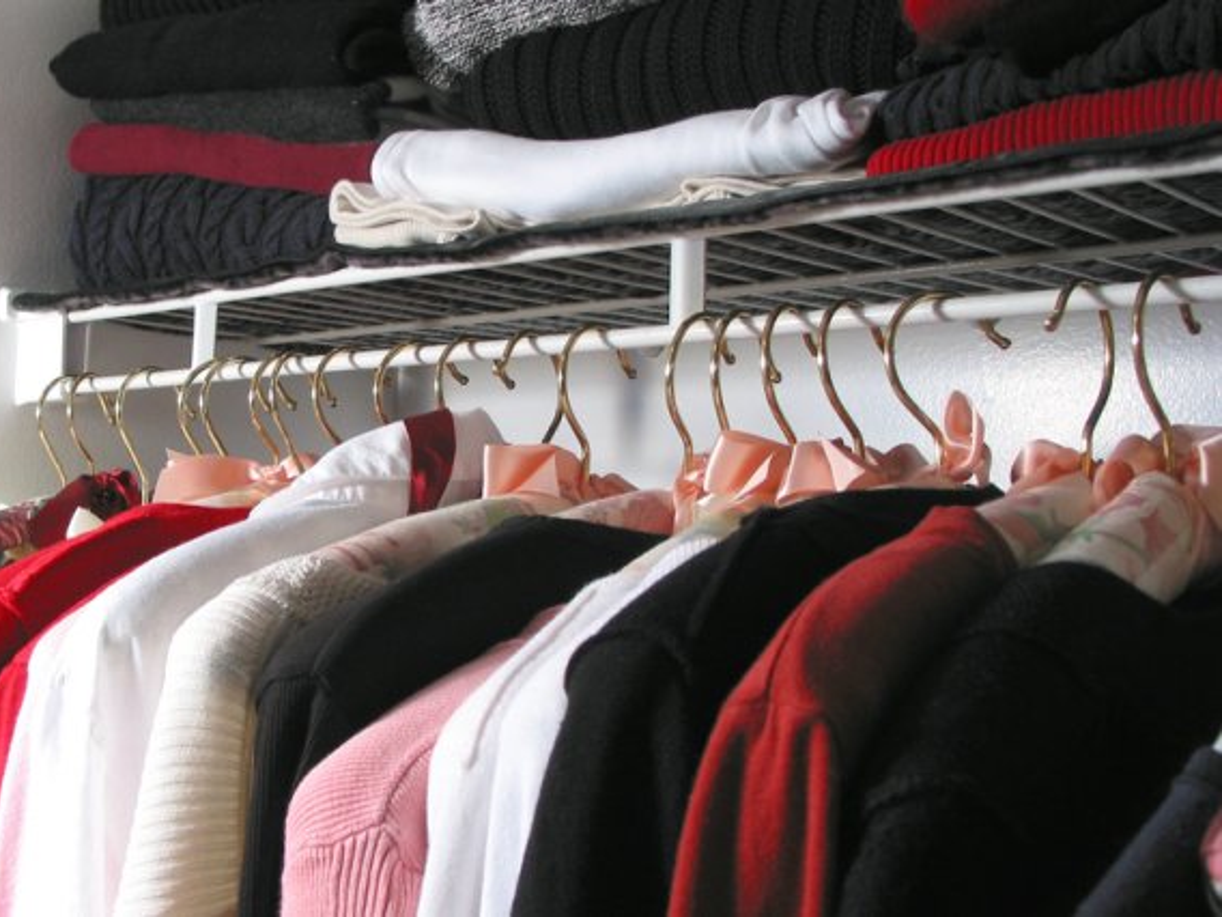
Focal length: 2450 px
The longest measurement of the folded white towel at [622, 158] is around 0.3 meters.
